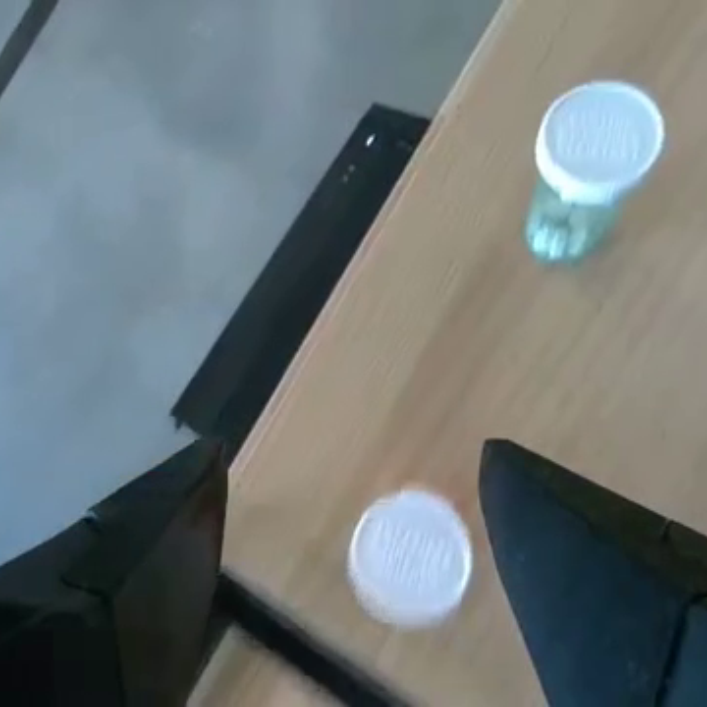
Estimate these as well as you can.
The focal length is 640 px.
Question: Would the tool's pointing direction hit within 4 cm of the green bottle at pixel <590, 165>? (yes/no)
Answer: No.

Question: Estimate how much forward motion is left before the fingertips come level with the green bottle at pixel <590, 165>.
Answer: 0.049 m.

